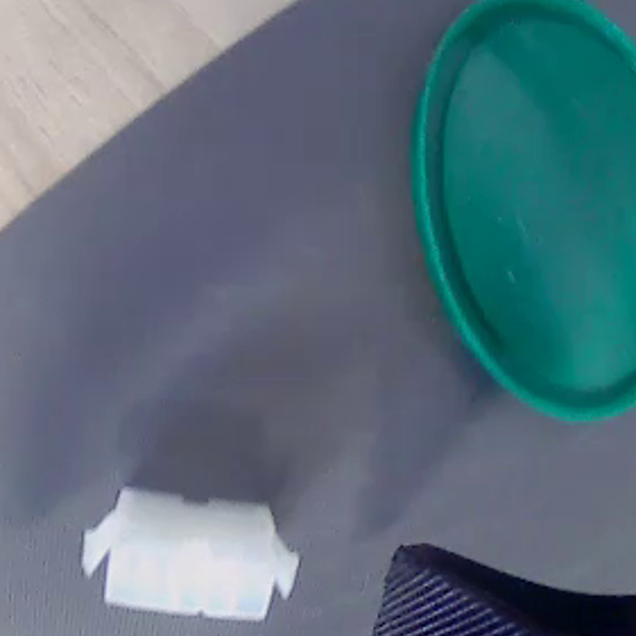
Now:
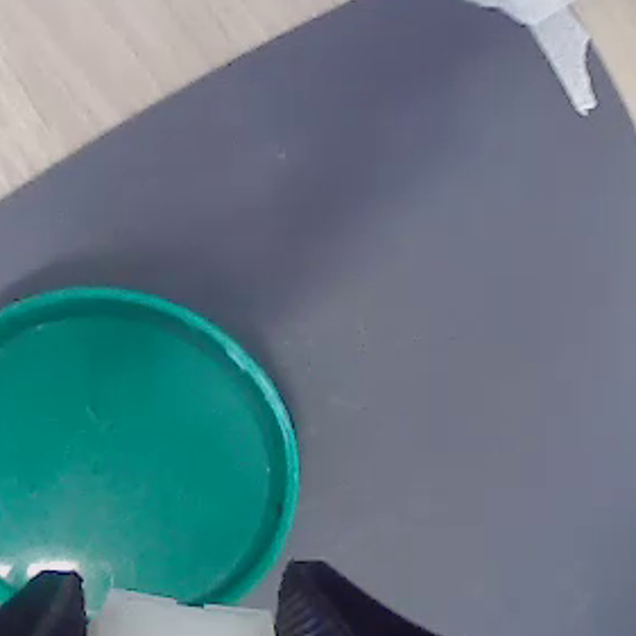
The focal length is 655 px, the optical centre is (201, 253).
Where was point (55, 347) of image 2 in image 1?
[528, 43]
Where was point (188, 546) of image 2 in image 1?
out of view
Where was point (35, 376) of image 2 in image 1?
[520, 72]
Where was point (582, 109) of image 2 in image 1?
out of view
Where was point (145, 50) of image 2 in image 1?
out of view
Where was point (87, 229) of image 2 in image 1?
out of view
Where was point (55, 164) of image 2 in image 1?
out of view
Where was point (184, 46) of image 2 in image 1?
out of view
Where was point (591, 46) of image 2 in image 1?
out of view
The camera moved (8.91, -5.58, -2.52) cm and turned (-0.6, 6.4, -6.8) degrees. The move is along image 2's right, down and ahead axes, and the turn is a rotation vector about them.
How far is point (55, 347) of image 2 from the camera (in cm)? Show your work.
Match in image 1: (528, 43)
Lens distortion: too large to triangulate
Depth by eye ≈ 13.5 cm
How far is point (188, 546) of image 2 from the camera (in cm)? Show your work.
Match in image 1: out of view, so can't triangulate
Depth by eye ≈ 13.5 cm
